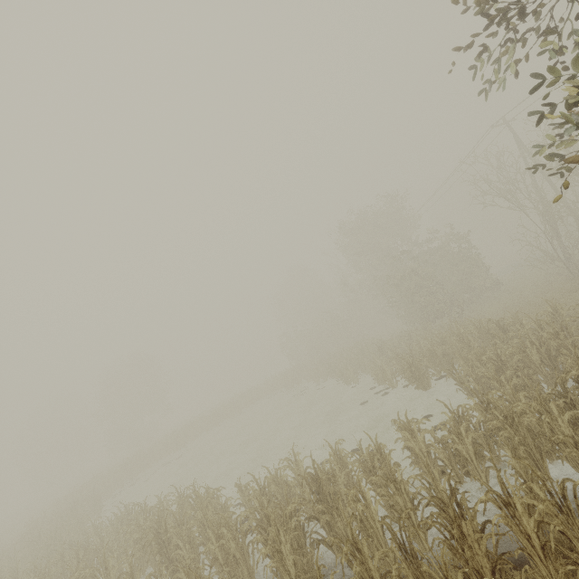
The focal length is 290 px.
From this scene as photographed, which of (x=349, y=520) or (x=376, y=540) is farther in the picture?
(x=376, y=540)

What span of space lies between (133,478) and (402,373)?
94.2 ft

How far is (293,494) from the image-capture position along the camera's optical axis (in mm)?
9180

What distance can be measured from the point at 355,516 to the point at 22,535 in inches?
921

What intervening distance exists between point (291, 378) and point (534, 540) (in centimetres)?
3073

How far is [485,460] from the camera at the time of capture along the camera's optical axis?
252 inches

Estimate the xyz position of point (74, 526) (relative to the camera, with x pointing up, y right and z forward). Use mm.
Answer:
(-12634, -11475, 15461)

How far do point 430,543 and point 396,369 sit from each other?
10540mm

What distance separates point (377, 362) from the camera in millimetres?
18391

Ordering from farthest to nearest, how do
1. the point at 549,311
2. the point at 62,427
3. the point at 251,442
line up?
1. the point at 62,427
2. the point at 251,442
3. the point at 549,311

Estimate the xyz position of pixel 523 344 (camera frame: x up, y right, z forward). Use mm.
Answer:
(-1663, 7106, 8797)

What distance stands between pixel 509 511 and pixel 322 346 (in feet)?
113

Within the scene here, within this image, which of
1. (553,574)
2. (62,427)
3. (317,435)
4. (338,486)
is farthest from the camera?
(62,427)

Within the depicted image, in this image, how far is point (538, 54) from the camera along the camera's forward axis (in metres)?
3.70

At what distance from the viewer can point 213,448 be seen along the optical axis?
2459 cm

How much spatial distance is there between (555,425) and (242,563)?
7281 mm

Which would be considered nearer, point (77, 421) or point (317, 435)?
point (317, 435)

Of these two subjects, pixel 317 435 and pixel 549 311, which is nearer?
pixel 549 311

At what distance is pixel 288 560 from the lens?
18.9ft

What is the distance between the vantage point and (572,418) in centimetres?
586
